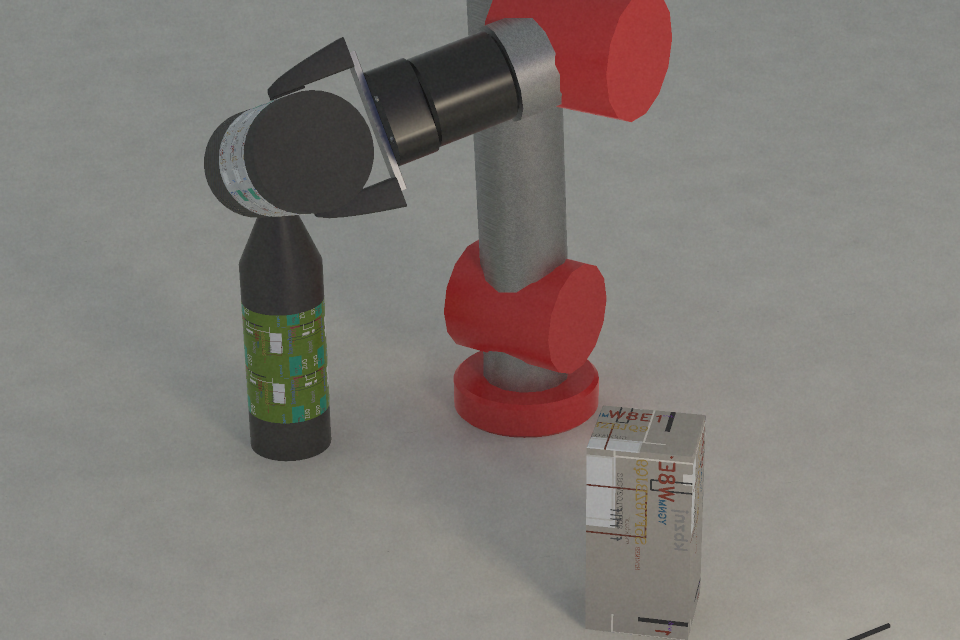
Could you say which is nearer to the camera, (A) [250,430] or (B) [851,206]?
(A) [250,430]

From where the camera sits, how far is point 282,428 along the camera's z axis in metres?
2.08

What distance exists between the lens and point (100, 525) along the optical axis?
199.2 centimetres

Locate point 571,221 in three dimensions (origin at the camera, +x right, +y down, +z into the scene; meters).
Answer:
(0.105, -0.113, 2.592)

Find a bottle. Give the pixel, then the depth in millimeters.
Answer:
[285, 340], 2038 millimeters

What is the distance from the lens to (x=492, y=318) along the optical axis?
6.887 feet

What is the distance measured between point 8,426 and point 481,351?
46.3 cm

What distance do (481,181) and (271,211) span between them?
0.40 m

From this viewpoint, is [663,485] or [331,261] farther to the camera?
[331,261]

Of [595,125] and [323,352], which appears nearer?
[323,352]

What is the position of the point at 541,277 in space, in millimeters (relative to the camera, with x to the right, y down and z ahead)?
(57, -39, 2083)

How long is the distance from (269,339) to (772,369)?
1.727 ft

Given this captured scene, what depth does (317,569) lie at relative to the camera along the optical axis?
1.92m

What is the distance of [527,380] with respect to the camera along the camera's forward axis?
83.81 inches

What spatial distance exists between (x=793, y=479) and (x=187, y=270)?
0.77 m

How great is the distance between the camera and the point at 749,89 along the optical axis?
298.2 cm

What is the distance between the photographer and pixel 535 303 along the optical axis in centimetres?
207.5

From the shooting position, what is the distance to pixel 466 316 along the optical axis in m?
2.11
